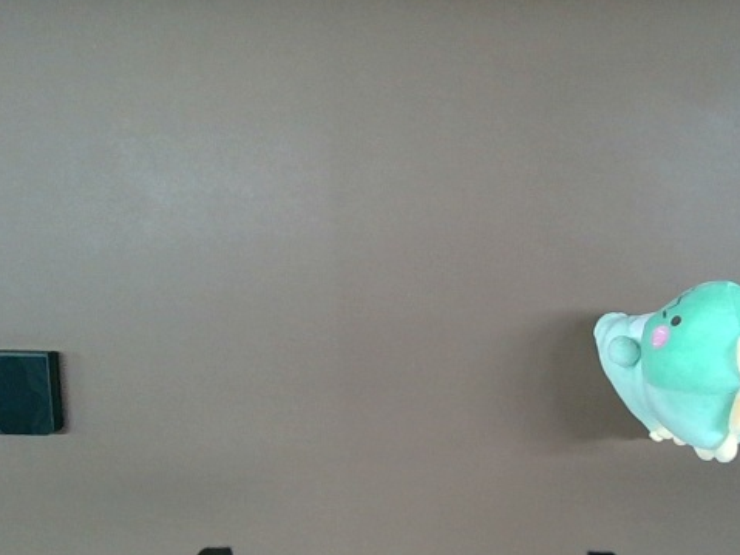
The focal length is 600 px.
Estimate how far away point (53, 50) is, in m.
0.555
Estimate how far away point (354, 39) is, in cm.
55.3
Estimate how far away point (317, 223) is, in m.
0.578
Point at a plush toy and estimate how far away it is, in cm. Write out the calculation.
Location: (700, 368)
Opposite edges: (676, 297), (728, 461)
Span in pixels = √((728 - 676)² + (461 - 297)²) = 172 px
Actual span ≈ 12.6 cm
Depth = focal length × actual span / span in pixels = 600 × 12.6 / 172 = 44.0 cm
